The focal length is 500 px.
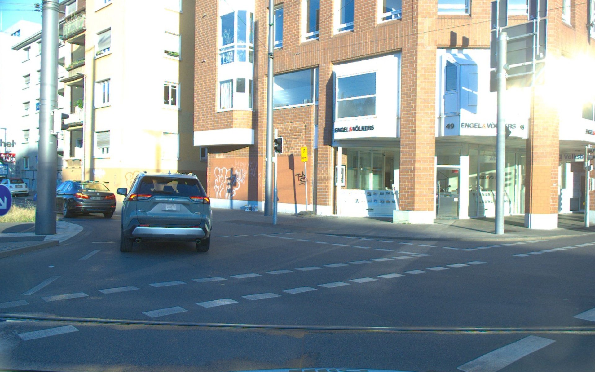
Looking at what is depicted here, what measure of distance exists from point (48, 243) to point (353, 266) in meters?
6.43

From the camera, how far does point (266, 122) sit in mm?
25343

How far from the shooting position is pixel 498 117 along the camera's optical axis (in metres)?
18.2

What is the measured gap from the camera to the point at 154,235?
9.59 m

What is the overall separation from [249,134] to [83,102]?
1893cm

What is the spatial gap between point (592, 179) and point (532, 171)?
366 cm

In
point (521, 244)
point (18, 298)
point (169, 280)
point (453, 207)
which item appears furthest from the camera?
point (453, 207)

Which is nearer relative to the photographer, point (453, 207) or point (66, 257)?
point (66, 257)

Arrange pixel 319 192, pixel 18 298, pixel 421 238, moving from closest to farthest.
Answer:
pixel 18 298 < pixel 421 238 < pixel 319 192

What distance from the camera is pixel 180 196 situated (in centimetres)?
982

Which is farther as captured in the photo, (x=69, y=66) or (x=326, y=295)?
(x=69, y=66)

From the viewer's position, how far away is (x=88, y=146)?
36328mm

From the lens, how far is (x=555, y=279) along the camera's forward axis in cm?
830

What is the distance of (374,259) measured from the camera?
10.3m

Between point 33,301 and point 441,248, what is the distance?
9388 millimetres

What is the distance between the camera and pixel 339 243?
43.8ft

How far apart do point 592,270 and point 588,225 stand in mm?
12917

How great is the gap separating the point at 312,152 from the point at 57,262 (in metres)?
15.1

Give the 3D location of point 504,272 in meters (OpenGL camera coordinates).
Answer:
(3.58, -1.51, -8.88)

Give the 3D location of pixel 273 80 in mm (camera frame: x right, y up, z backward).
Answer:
(-1453, 4867, -24992)

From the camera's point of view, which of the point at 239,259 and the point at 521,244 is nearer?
the point at 239,259

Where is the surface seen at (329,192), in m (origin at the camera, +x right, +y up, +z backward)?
(1.21, -0.38, -22.31)

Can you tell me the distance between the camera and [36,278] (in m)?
7.40
